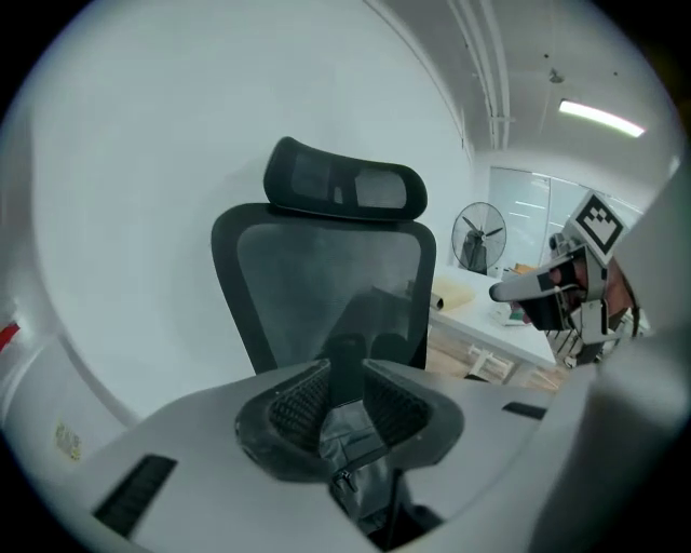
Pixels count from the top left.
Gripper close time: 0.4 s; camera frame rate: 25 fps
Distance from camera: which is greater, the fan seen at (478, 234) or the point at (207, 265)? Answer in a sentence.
It's the fan seen at (478, 234).
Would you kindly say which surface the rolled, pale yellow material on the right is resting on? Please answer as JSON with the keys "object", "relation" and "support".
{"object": "rolled pale yellow material", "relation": "on", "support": "white table"}
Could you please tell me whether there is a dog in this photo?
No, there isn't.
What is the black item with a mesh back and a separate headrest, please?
An office chair
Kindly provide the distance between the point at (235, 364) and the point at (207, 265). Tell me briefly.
Roughly 232 mm.
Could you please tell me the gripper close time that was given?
The gripper close time given is 0.4 s.
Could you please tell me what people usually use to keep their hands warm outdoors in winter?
Gloves or mittens
